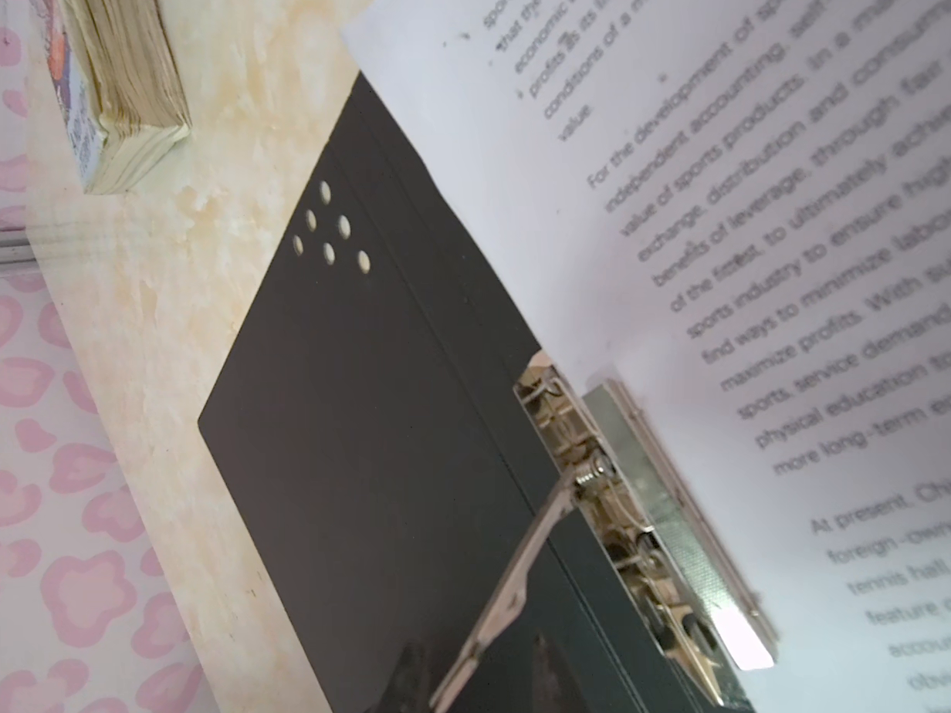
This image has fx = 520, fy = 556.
Sideways, where's the thin clip lever located at (511,575) compared to the fingertips (centimetres)?
=> 1.2cm right.
how far forward must the claw go to be level with the thin clip lever located at (511,575)
In centimetres, please.
=> 5.6cm.
